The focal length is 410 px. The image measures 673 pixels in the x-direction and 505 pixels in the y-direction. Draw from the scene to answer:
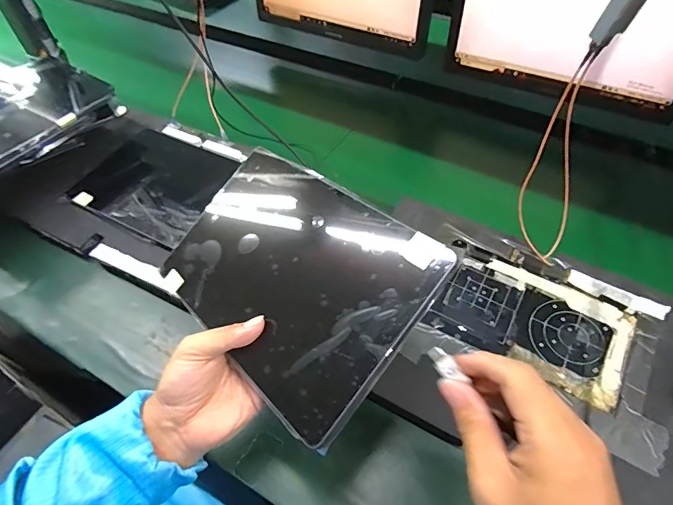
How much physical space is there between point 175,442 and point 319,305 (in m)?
0.160

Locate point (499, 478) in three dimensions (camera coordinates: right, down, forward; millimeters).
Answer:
(90, 125, 225)

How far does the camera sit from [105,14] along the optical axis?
3.475 feet

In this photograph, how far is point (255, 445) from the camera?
1.344 ft

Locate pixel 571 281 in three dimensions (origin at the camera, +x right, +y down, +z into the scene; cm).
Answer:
(27.2, 3.4, 47.2)

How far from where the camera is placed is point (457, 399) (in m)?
0.254

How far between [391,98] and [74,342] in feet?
2.257

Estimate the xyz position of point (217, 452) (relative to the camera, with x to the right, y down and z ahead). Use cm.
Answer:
(-11.8, 19.9, 40.8)

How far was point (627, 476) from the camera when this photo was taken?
35.3cm

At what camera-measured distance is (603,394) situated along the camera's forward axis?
15.71 inches

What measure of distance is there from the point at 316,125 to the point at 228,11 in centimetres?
56.0

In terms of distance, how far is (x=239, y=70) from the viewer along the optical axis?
2.891ft

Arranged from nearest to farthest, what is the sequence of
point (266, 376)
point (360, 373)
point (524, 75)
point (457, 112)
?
point (360, 373) → point (266, 376) → point (524, 75) → point (457, 112)

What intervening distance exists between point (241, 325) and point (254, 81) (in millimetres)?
708

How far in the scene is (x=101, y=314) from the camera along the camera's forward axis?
52.2 centimetres

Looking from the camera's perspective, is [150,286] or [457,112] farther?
[457,112]

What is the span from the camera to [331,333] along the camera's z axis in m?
0.305

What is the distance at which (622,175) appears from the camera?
70.0 centimetres

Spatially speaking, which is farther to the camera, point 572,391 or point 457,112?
point 457,112

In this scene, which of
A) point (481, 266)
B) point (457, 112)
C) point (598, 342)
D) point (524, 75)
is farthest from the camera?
point (457, 112)

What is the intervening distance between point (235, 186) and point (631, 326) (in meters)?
0.444

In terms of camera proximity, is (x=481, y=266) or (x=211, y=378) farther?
(x=481, y=266)

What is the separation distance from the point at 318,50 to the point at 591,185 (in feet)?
1.895
